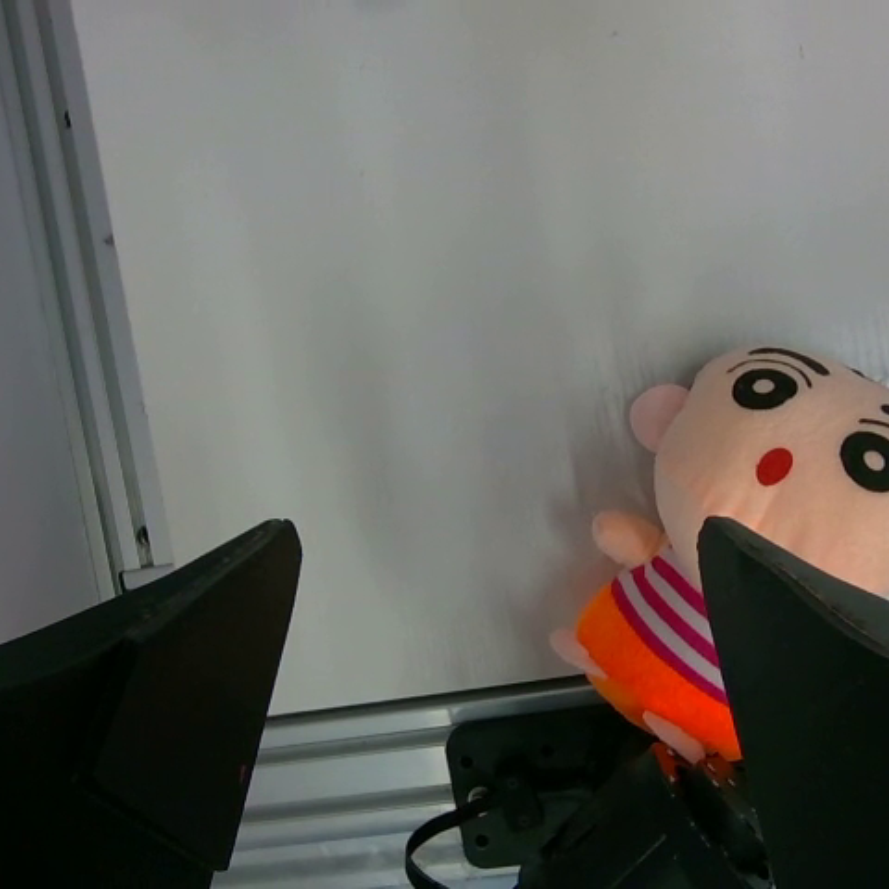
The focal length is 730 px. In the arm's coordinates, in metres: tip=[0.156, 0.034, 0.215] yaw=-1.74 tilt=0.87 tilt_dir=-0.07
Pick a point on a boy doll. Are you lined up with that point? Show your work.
Boy doll: pixel (778, 519)
Where the gripper would land, going straight down: (550, 481)
Gap right in the picture ≈ 0.086 m
Gap up in the picture ≈ -0.009 m
Picture right, in the arm's axes = (cos(yaw), sin(yaw)) = (cos(-1.74), sin(-1.74)) = (-0.168, -0.986)
Picture up, in the arm's axes = (-sin(yaw), cos(yaw)) = (0.986, -0.168)
Move = gap right × picture right + gap up × picture up = 0.086 × (-0.168, -0.986) + (-0.009) × (0.986, -0.168) = (-0.023, -0.083) m
New position = tip + move = (0.156, 0.034) + (-0.023, -0.083) = (0.133, -0.049) m
Length of the move = √((-0.023)² + (-0.083)²) = 0.086 m
Lined up (within 0.02 m)? 0.086 ≥ 0.02, so no
